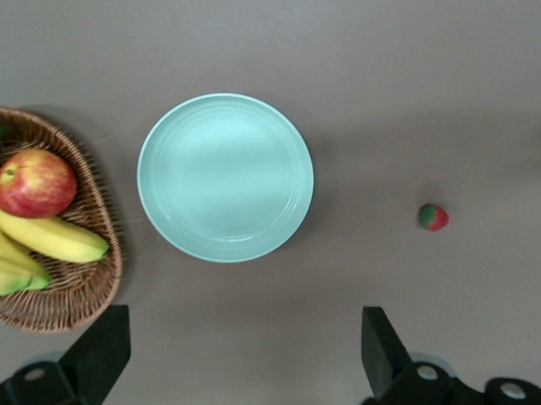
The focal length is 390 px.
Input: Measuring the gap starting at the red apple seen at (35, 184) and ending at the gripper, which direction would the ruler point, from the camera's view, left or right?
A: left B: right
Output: B
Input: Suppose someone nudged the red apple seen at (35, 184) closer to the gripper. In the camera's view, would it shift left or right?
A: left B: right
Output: B
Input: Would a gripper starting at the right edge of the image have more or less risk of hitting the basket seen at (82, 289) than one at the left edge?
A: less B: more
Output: A
